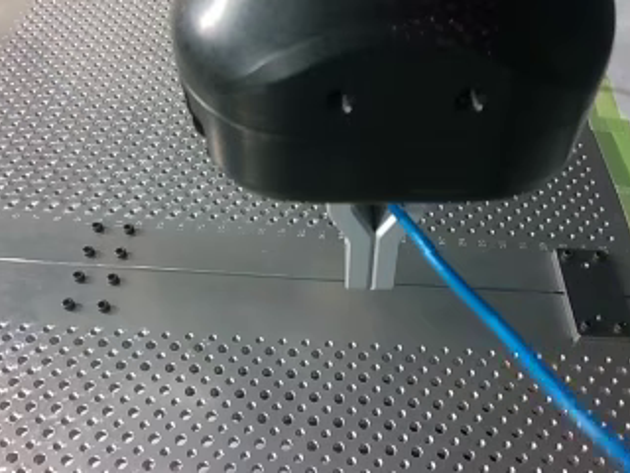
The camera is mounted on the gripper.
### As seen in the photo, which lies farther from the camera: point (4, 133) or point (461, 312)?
Point (4, 133)

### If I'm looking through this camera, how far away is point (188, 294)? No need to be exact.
21 in

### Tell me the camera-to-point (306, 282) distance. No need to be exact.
22 in

